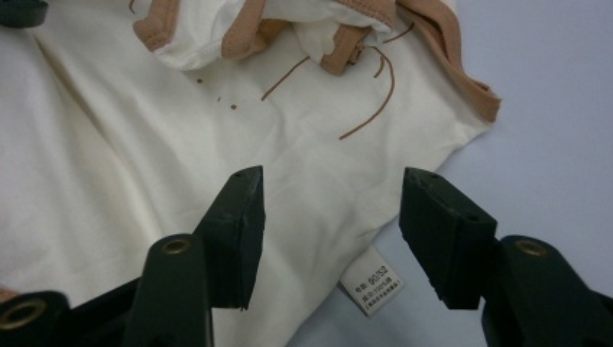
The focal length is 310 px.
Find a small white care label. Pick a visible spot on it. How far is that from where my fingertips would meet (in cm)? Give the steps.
Where the fingertips would meet: at (330, 197), depth ≈ 11.2 cm
Small white care label: at (375, 286), depth ≈ 12.6 cm
Forward = object depth − fingertip depth = 12.6 − 11.2 = 1.4 cm
Right of the fingertips ≈ 1.9 cm
Down from the fingertips ≈ 3.7 cm
Total distance = √(forward² + right² + down²) = √(1.4² + 1.9² + 3.7²) = 4.4 cm
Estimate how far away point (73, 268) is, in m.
0.126
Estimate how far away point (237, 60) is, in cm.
16.3
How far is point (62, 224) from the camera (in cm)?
13.2
